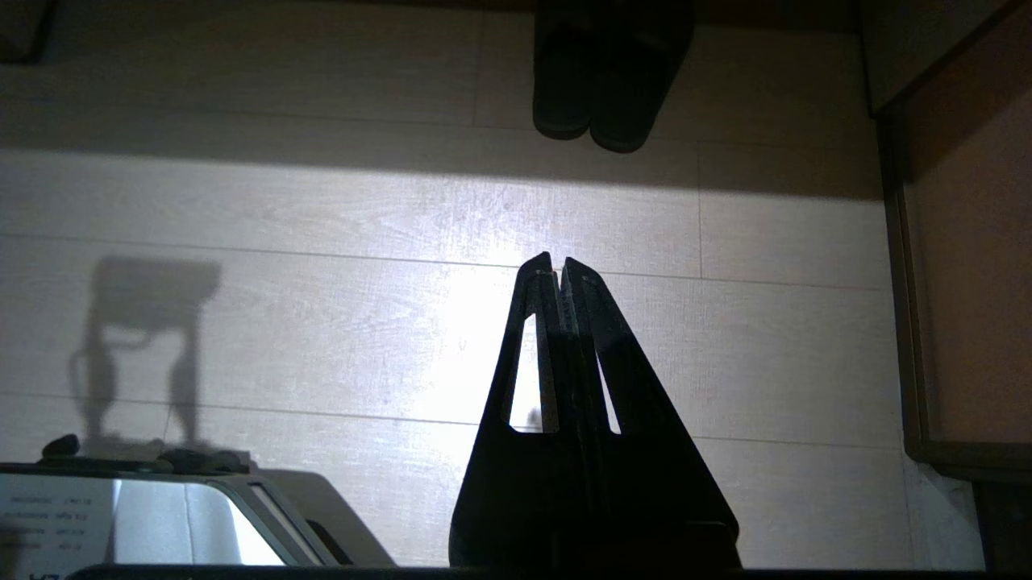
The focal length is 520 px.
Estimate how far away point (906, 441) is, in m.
0.61
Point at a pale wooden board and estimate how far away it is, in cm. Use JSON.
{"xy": [790, 200], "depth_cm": 68.1}
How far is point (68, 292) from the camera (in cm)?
64.1
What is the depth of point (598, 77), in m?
0.70
